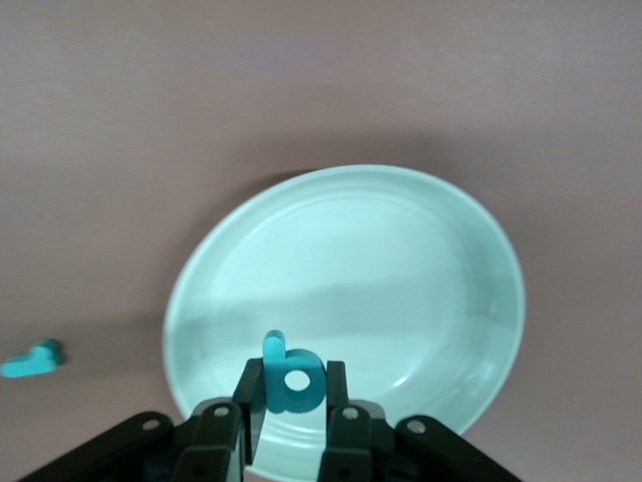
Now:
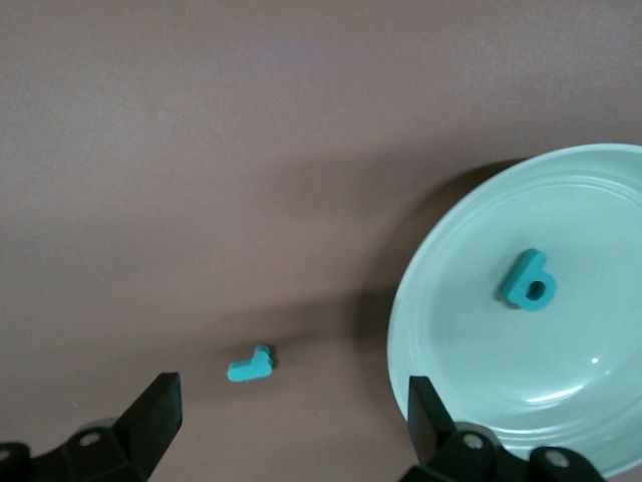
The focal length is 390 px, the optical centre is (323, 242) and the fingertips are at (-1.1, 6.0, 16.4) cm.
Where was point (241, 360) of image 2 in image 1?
[18, 356]
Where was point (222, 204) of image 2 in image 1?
out of view
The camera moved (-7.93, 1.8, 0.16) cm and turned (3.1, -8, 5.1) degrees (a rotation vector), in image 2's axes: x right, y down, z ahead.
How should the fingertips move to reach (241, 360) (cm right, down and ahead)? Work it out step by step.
Same point in image 1: (18, 356)
Lens distortion: small
Corrected for the turn = (18, 356) rotated by (-3.1, 8, -5.1) degrees = (104, 391)
Parallax in x = 104 - 241 = -137 px
Pixels from centre = 104 - 323 = -219 px
Depth = (focal length * move right - pixels from centre * move ahead) / parallax = (390 * (-7.93) - (-219) * 0.16) / (-137) = (-3092.7 - (-35.04)) / (-137) = -3057.66 / (-137) = 22.3 cm
Right of the camera = (x - centre x) * depth / focal length = (241 - 323) * 22.3 / 390 = -4.7 cm
Down from the camera = (y - centre y) * depth / focal length = (360 - 242) * 22.3 / 390 = 6.7 cm
From the fingertips = (right, down, depth) - fingertips = (-4.7, 6.7, 22.3) - (-1.1, 6.0, 16.4) = (-3.6, 0.7, 5.9) cm
Would closing now pinch that exact spot? no
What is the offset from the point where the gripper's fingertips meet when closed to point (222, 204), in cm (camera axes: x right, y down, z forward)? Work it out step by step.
Same point in image 1: out of view, so can't triangulate
Depth ~ 20.3 cm
Right of the camera = (x - centre x) * depth / focal length = (222 - 323) * 20.3 / 390 = -5.3 cm
Down from the camera = (y - centre y) * depth / focal length = (204 - 242) * 20.3 / 390 = -2.0 cm
From the fingertips = (right, down, depth) - fingertips = (-5.3, -2.0, 20.3) - (-1.1, 6.0, 16.4) = (-4.2, -8.0, 3.9) cm
Would closing now pinch that exact spot? no
